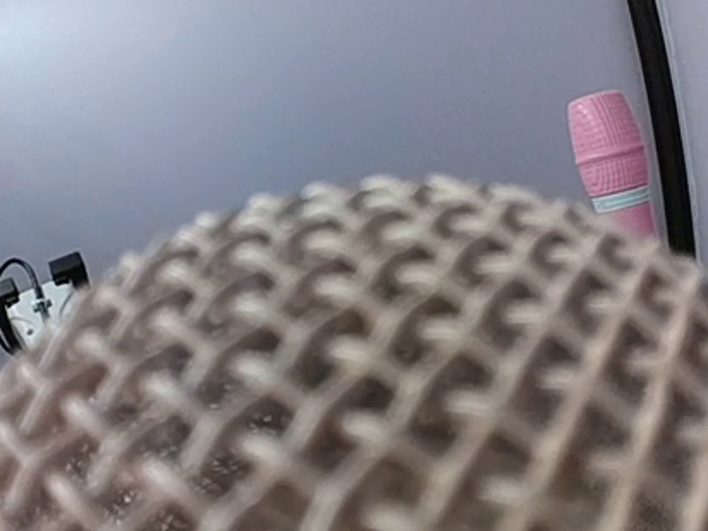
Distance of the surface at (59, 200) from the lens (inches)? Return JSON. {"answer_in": 25.2}
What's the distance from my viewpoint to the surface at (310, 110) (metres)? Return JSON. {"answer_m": 0.673}
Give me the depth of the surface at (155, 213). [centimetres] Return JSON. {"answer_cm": 66.5}
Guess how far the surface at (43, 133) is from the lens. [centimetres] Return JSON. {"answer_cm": 62.0}
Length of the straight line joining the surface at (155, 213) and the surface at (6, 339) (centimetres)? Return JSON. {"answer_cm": 26.5}
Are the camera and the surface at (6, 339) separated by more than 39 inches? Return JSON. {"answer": false}
